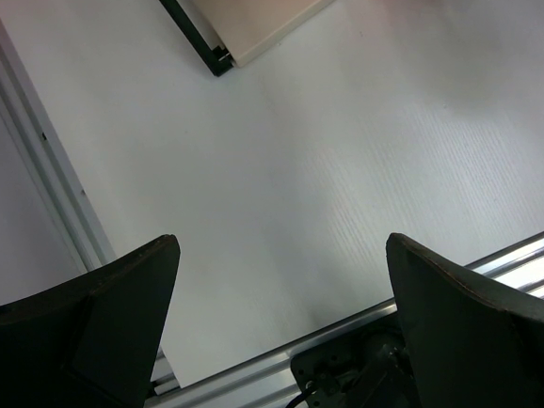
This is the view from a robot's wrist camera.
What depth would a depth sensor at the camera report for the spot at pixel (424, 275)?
The distance between the camera and the spot at pixel (424, 275) comes out to 108 millimeters.
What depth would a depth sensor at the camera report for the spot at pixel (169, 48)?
The distance between the camera and the spot at pixel (169, 48) comes out to 397 millimeters.
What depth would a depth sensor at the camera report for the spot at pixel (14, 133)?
The distance between the camera and the spot at pixel (14, 133) comes out to 434 millimeters.
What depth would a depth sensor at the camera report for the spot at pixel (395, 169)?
The distance between the camera and the spot at pixel (395, 169) comes out to 391 millimeters.
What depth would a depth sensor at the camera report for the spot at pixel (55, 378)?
The distance between the camera and the spot at pixel (55, 378) comes out to 72 millimeters.
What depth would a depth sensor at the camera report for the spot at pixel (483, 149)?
The distance between the camera and the spot at pixel (483, 149) comes out to 383 millimeters.
